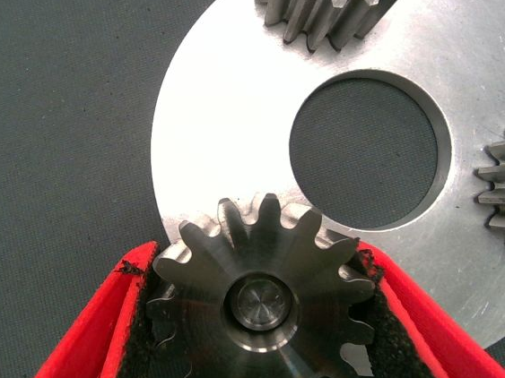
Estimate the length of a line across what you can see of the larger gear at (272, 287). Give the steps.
True span ≈ 4.5 cm
Edge pixels: (167, 287), (373, 287)
Span in pixels = 373 - 167 = 206 px
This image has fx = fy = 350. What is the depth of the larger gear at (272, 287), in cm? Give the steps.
Distance from the camera = focal length * true span / span in pixels = 350 * 4.5 / 206 = 7.6 cm
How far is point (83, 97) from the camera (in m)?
0.114
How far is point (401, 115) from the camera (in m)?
0.117
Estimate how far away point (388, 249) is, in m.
0.106
